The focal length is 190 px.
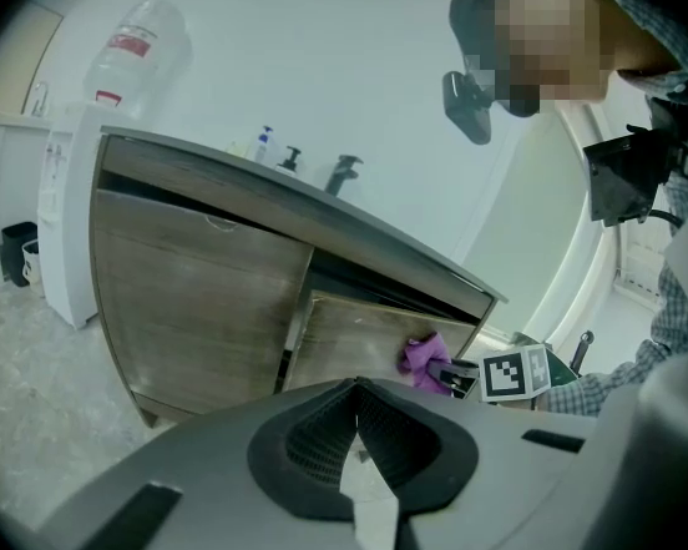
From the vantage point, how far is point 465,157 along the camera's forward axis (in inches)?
26.32

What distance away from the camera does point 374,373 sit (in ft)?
1.022

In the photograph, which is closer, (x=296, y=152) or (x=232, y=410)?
(x=232, y=410)

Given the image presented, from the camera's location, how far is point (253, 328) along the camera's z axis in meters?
0.273

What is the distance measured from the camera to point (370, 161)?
0.636 meters

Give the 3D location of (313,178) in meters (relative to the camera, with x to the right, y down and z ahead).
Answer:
(-0.109, -0.342, 0.630)

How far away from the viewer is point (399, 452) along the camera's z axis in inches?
2.50

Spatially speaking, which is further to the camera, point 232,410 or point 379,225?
point 379,225

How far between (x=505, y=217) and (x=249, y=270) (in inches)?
54.60

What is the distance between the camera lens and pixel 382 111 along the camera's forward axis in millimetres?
575

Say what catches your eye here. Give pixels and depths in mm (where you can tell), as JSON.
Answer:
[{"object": "cabinet", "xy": [195, 288], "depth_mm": 234}, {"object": "cloth", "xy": [423, 356], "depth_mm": 303}, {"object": "white water dispenser", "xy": [64, 213]}]

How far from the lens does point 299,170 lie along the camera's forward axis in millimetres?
612

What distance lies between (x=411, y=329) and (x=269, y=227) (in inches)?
10.45

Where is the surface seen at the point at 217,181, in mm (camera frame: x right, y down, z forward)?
(-153, -115, 194)

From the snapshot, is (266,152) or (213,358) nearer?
(213,358)

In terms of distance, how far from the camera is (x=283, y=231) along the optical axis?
0.230 m

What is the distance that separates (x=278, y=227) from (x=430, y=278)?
240 millimetres

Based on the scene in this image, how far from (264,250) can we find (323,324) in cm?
12.6
